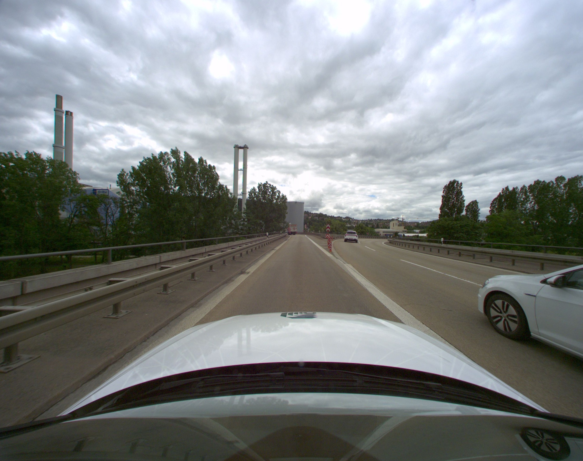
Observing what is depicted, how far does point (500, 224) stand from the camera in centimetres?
5199

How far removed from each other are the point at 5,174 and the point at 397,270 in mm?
58882

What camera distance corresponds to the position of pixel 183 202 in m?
40.4

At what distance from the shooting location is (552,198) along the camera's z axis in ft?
194

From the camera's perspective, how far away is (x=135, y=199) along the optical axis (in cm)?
4413

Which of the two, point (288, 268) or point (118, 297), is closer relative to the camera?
point (118, 297)

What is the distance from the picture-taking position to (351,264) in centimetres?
968

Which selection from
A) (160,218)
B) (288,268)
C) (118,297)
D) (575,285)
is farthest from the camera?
(160,218)

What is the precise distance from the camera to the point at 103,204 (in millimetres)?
41976

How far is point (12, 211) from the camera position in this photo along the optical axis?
3639 cm

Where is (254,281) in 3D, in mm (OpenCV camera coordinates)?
(-1208, 1519, 6465)

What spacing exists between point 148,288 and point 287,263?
21.3 ft

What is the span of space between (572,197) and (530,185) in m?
10.1

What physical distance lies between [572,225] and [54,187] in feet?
399

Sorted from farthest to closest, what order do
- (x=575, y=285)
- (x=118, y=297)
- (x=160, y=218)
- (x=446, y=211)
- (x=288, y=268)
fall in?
(x=446, y=211) → (x=160, y=218) → (x=288, y=268) → (x=118, y=297) → (x=575, y=285)

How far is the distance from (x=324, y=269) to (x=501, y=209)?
77.1m

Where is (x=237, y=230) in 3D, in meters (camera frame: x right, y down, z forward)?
(-11.59, 0.17, 43.49)

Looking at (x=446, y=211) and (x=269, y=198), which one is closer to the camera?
(x=269, y=198)

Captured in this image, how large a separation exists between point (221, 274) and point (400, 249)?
64.8 ft

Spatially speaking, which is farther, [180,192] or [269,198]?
[269,198]

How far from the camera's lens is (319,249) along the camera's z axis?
17512 mm

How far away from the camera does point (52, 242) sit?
47.8 m

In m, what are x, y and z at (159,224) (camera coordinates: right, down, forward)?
(-28.75, -0.98, 46.07)
